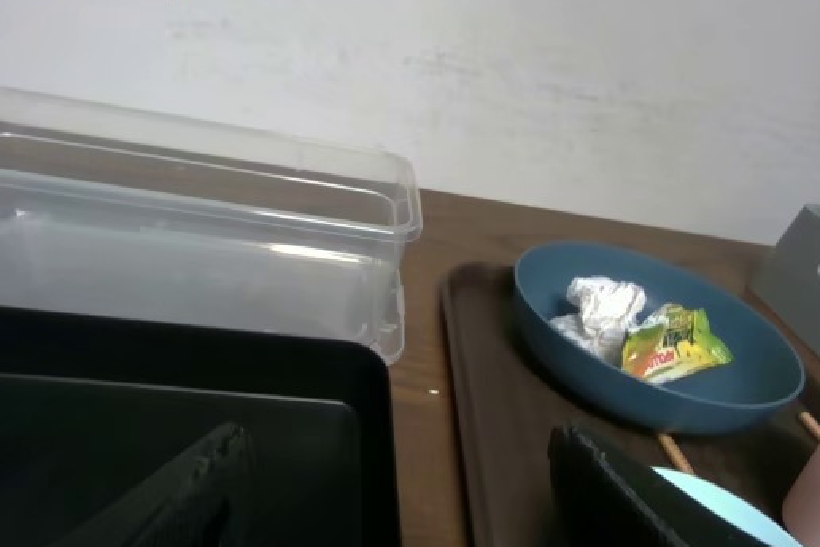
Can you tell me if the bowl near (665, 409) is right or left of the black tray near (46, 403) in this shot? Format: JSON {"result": "right"}
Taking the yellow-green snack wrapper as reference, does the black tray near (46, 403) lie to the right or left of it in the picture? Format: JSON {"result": "left"}
